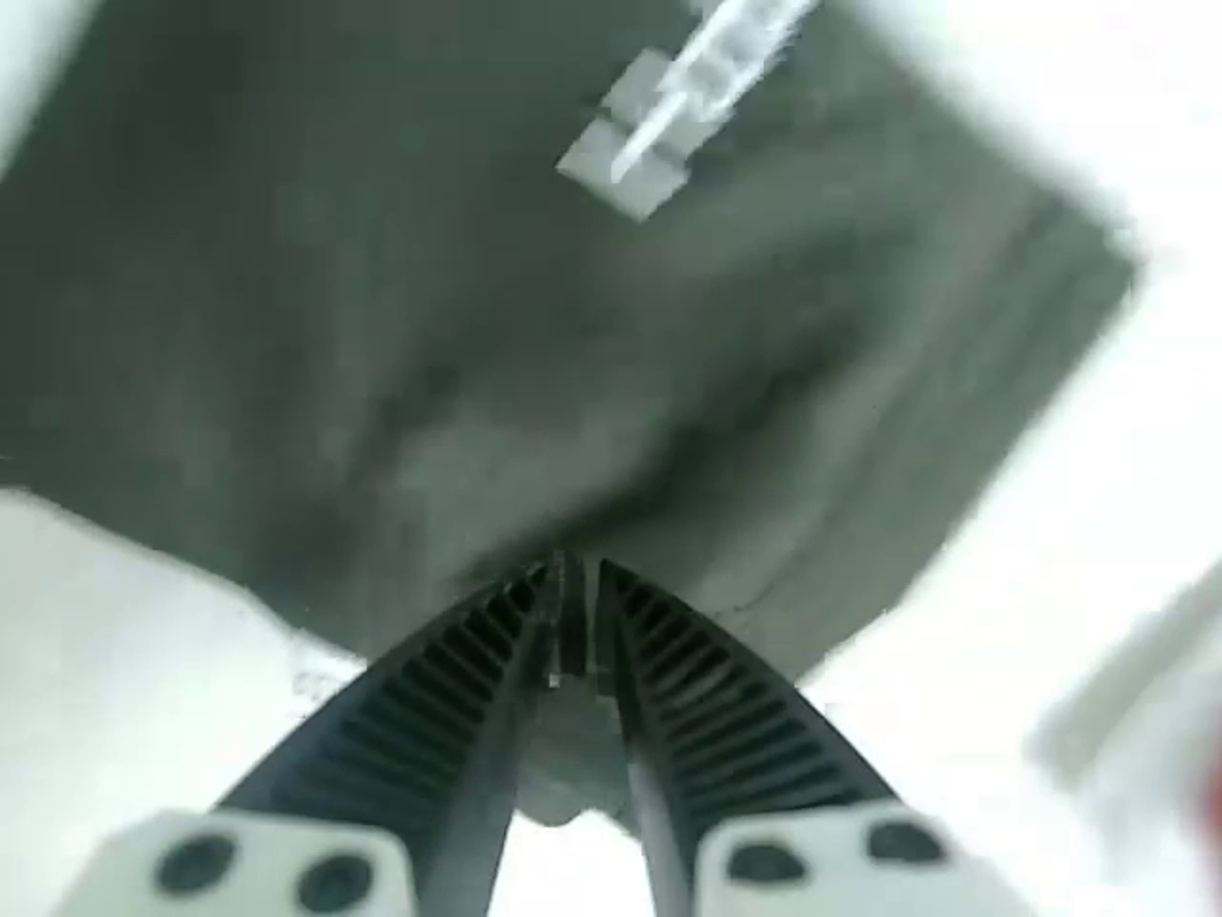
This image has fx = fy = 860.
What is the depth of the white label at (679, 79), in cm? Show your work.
Physical size ≈ 1.9 cm
Endpoints: (643, 52), (730, 118)
Apparent size = √((730 - 643)² + (118 - 52)²) = 109 px
Depth = focal length × physical size / apparent size = 860 × 1.9 / 109 = 15.0 cm
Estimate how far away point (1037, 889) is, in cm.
20.9
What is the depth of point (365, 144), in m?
0.15
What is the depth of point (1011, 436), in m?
0.19
